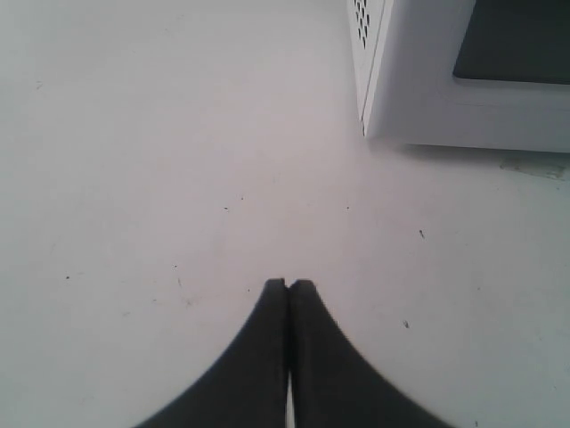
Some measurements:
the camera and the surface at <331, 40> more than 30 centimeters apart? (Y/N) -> Y.
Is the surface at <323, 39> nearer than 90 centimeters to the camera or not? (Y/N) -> Y.
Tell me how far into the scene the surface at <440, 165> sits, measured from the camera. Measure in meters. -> Maybe 0.357 meters.
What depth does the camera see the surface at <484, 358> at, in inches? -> It's about 9.3 inches away.
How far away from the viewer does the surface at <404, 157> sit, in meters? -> 0.363 meters or so.
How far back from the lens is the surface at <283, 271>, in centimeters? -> I'd estimate 27.2 centimeters.
